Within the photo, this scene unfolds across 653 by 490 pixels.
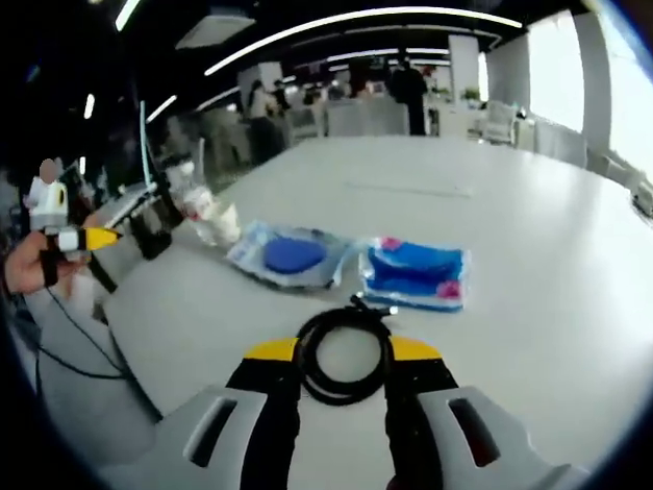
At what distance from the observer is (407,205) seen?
0.407 meters

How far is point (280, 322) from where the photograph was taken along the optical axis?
10.03 inches

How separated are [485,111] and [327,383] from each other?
131.89 inches

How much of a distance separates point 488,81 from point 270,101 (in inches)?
145.39

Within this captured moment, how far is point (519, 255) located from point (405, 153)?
0.536m

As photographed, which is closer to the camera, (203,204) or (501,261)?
(501,261)

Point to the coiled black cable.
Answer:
(345, 352)

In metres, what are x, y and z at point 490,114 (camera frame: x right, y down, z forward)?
(2.135, -1.718, 1.921)

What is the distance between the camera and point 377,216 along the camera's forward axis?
39.7 centimetres

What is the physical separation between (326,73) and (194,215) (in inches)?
140.55

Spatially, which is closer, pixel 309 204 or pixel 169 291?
pixel 169 291

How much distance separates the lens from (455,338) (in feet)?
0.629

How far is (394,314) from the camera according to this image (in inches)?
9.27

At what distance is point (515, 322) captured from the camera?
177mm

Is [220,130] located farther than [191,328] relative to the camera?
Yes

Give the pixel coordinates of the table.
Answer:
(533, 267)

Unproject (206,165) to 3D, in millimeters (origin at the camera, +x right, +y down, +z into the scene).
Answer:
(-2535, -1658, 3950)

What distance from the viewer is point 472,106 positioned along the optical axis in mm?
2246

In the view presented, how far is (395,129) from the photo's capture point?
0.968 m

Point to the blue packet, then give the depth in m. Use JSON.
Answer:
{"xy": [415, 273], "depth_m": 0.251}
